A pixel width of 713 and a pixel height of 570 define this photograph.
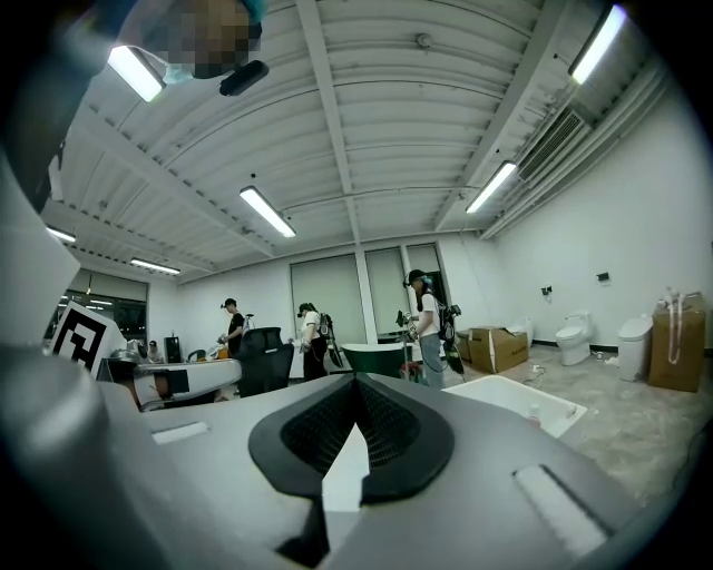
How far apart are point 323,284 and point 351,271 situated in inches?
26.14

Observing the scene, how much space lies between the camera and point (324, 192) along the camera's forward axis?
6.780 ft

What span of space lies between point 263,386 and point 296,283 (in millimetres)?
2823

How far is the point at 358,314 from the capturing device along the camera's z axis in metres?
3.45

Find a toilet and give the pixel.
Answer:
[575,332]

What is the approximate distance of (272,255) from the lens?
10.697 feet

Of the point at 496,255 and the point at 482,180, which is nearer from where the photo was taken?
the point at 482,180

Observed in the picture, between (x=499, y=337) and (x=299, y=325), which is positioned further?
(x=299, y=325)

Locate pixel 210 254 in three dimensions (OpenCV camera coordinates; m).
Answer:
(-3.203, -0.724, 2.947)

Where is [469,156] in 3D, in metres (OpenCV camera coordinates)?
(1.398, -1.636, 1.548)

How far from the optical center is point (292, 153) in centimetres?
139.0

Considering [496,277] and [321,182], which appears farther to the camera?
[496,277]

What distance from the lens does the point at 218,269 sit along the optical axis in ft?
11.31

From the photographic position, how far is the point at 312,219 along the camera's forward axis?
264.8cm

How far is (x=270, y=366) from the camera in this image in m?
1.03

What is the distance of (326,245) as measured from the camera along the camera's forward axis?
3.30 meters

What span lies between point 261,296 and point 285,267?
0.87m

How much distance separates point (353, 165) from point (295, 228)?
1585mm
